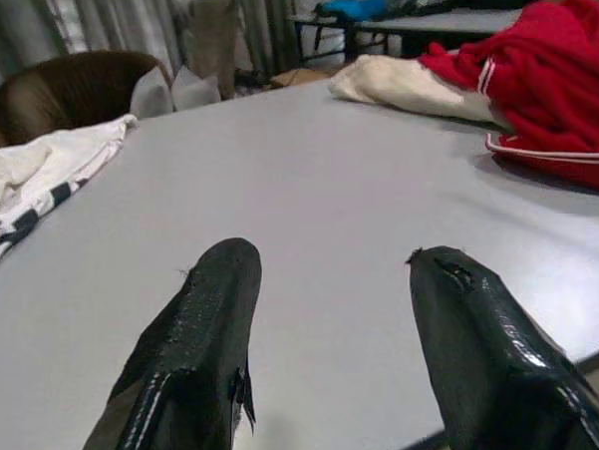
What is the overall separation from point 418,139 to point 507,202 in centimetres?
17.4

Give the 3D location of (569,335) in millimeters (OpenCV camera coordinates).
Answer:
(146, 60, 215)

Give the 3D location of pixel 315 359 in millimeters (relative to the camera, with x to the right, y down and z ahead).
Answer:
(9, 75, 224)

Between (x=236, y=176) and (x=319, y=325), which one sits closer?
(x=319, y=325)

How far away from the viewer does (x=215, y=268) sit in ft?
0.260

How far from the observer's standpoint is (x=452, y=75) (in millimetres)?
561

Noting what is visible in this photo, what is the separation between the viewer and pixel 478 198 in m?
0.351

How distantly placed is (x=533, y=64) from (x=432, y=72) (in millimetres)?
221

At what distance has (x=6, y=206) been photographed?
44.3 centimetres

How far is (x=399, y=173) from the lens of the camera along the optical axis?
0.413 metres

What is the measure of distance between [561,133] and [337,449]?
356 mm

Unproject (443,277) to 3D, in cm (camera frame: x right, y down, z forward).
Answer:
(2.8, 1.1, 8.0)

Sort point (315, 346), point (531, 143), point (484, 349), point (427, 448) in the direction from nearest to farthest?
1. point (484, 349)
2. point (427, 448)
3. point (315, 346)
4. point (531, 143)

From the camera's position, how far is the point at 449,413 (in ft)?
0.245

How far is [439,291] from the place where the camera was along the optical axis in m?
0.081

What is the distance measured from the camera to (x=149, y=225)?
0.386 metres

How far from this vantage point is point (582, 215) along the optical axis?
0.308 metres

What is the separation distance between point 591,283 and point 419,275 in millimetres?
215

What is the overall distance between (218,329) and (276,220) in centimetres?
29.9

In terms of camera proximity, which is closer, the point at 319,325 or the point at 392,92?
the point at 319,325

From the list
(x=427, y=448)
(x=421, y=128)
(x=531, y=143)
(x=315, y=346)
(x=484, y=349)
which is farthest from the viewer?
(x=421, y=128)

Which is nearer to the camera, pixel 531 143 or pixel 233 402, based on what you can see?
pixel 233 402

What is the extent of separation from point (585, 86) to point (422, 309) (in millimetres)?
390
